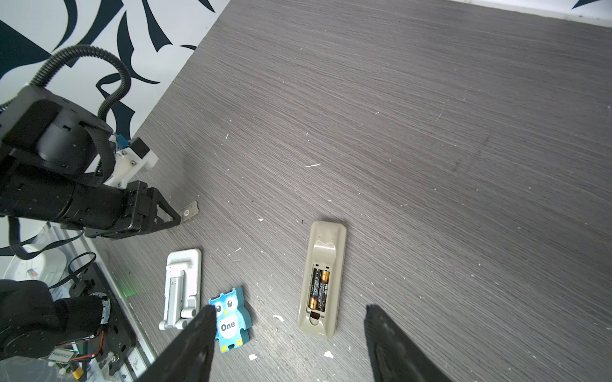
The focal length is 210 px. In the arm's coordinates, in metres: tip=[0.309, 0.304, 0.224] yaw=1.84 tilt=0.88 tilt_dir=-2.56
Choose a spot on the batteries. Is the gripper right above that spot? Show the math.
Batteries: pixel (319, 290)
Going straight down, the gripper lands at: (345, 289)
Gap right in the image ≈ -0.031 m
Gap up in the image ≈ 0.000 m
Image right, in the arm's axes = (cos(yaw), sin(yaw)) = (cos(1.84), sin(1.84)) = (-0.266, 0.964)
Image up, in the arm's axes = (-sin(yaw), cos(yaw)) = (-0.964, -0.266)
Move = gap right × image right + gap up × image up = -0.031 × (-0.266, 0.964) + 0.000 × (-0.964, -0.266) = (0.008, -0.030) m
Goal = tip + move = (0.309, 0.304) + (0.008, -0.030) = (0.317, 0.274) m
Distance to move = √(0.008² + (-0.030)²) = 0.031 m
Lined up (within 0.02 m)? 0.031 ≥ 0.02, so no
